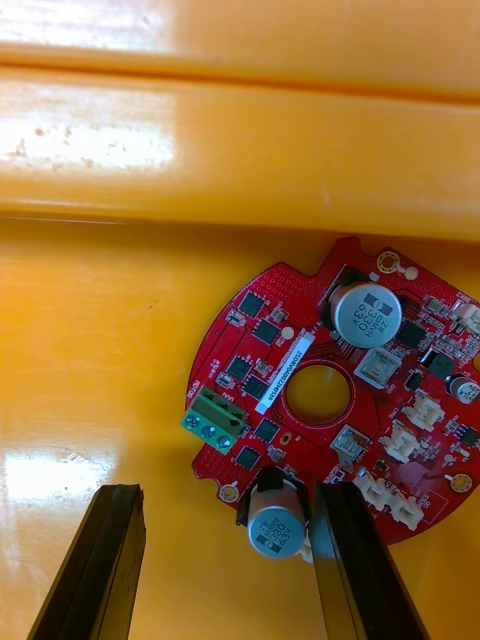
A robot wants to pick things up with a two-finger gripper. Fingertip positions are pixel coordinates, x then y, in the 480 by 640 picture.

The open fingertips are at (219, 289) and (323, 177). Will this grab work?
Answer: No

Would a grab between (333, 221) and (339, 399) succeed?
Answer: Yes

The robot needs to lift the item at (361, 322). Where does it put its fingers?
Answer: [[315, 370], [397, 248]]

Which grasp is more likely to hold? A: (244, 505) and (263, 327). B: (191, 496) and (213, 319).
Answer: B

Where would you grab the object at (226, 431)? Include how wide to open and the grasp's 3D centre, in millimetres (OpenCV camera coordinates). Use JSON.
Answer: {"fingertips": [[187, 454], [244, 369]], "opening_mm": 32, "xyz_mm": [-4, 30, 114]}

